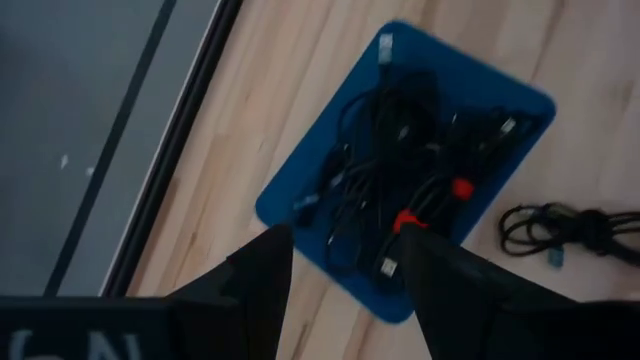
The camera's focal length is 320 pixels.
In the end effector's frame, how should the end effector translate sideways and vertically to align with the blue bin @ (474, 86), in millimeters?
149 millimeters to the right; 35 millimeters up

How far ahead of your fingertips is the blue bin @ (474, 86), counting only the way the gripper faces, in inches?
roughly 10.1 inches

